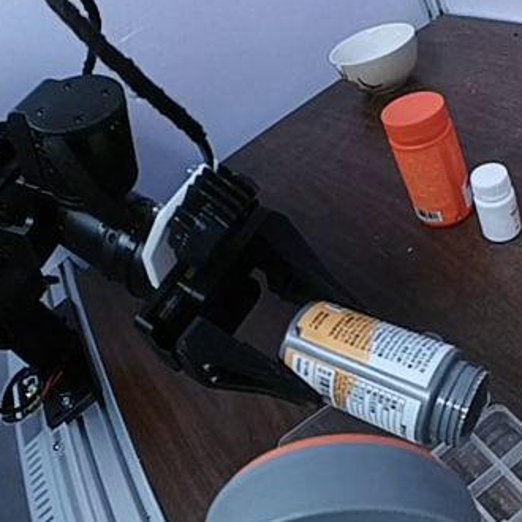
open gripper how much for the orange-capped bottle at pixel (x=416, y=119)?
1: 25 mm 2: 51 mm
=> 2
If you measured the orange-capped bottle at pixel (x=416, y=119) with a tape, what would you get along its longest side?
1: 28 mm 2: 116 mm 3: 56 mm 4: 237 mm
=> 2
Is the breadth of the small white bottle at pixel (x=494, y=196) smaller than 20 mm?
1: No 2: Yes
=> 1
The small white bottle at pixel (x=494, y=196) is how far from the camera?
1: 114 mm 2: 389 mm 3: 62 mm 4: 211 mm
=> 2
